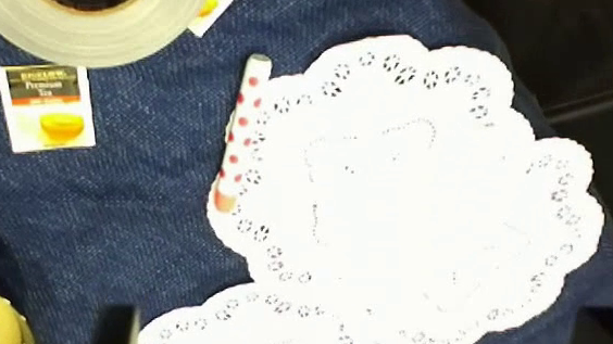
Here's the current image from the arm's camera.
marker position in the image	(244, 134)
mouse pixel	mouse not found
larger doily (x, y)	(423, 211)
